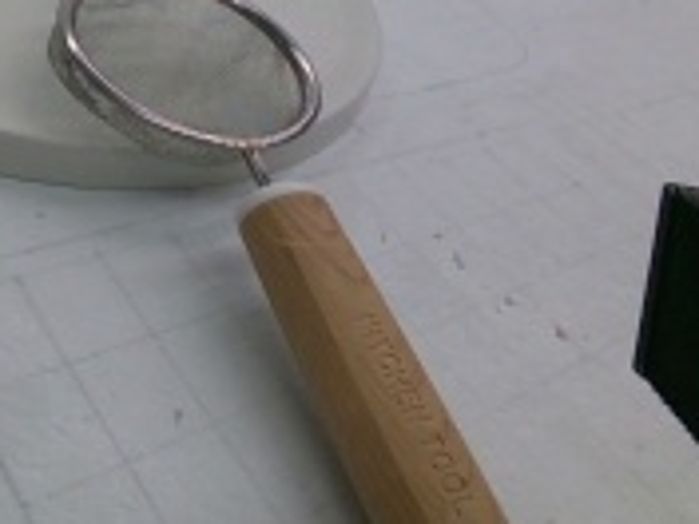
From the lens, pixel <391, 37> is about 31.6 cm away.
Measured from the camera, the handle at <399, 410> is 16.5 cm away.
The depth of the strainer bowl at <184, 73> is 22.9 cm.
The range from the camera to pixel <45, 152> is 19.4 cm.
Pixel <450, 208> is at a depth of 25.1 cm.
